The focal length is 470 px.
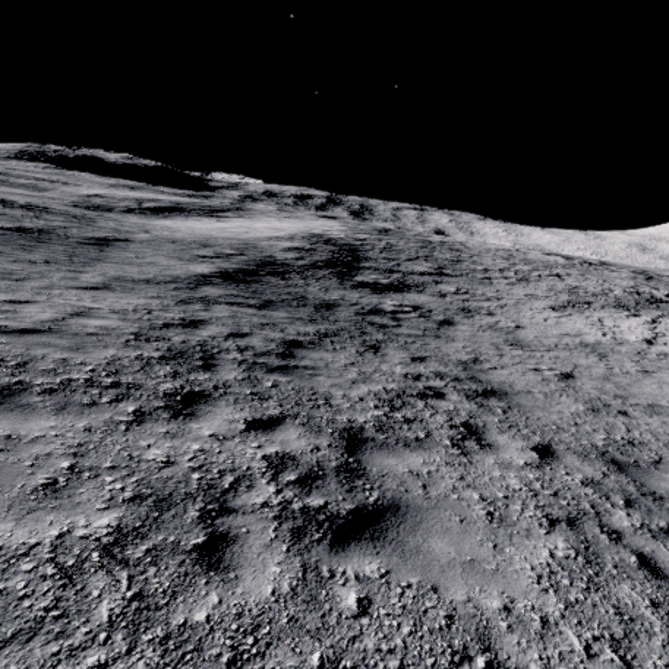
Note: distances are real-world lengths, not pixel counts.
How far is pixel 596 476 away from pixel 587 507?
1.13 metres

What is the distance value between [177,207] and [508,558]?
136 feet

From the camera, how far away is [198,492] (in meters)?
4.14

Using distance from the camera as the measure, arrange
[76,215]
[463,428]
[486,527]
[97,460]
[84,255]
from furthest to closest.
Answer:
[76,215] → [84,255] → [463,428] → [486,527] → [97,460]

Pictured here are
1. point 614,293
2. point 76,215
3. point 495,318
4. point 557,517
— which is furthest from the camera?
point 614,293

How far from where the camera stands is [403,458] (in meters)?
5.82

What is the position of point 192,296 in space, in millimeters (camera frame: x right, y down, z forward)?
(-3857, -1053, 12374)

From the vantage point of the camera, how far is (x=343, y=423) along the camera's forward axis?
6.42m

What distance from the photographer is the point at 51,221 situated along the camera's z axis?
61.7ft

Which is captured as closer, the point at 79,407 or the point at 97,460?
the point at 97,460

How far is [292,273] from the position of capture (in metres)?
19.0

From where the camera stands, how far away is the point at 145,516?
368 centimetres

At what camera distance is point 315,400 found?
7035 mm

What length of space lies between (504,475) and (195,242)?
18468 millimetres

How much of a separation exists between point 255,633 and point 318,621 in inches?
16.9

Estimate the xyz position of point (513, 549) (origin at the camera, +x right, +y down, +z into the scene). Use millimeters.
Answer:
(1599, 1927, 4535)

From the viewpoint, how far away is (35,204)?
2481 centimetres

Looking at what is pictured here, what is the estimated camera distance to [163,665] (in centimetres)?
261

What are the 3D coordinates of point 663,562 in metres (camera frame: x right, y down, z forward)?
(3.17, 2.18, 4.96)

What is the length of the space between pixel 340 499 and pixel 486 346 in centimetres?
1018

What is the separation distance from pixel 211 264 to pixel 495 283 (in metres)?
15.3

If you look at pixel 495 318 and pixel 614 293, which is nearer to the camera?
pixel 495 318

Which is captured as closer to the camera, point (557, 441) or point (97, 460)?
point (97, 460)
